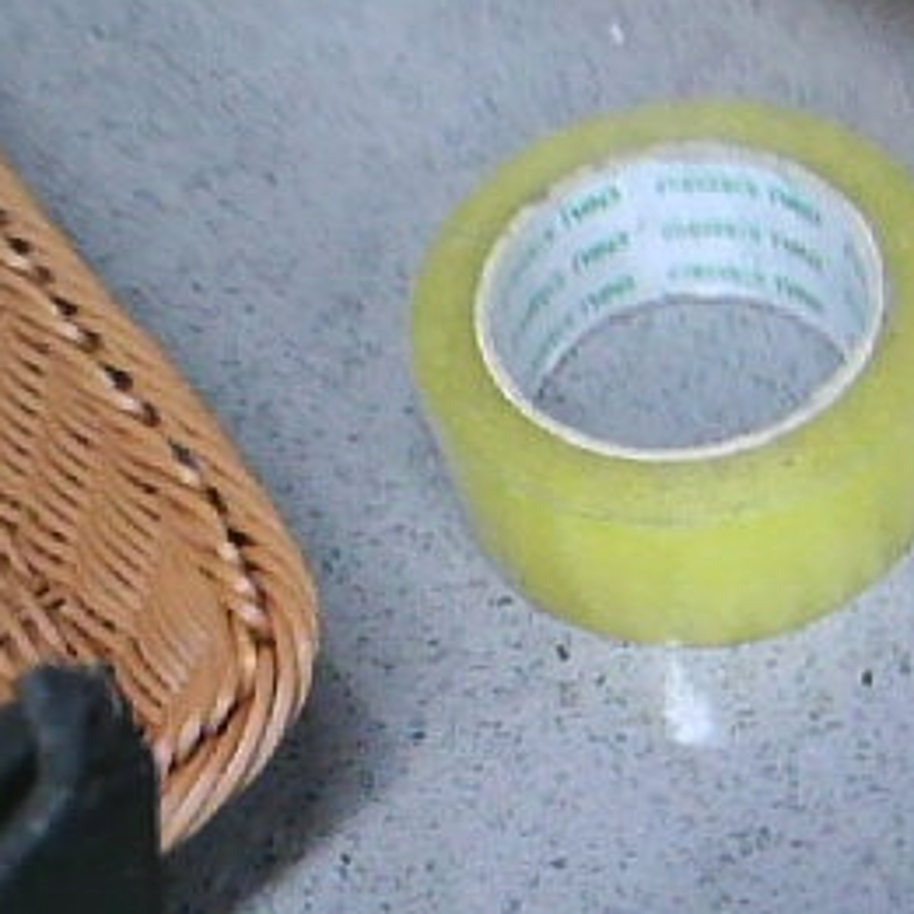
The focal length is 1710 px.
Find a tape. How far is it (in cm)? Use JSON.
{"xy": [716, 544], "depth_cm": 31.7}
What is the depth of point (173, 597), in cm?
31.5
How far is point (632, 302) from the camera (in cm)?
40.3
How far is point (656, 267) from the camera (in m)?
0.395
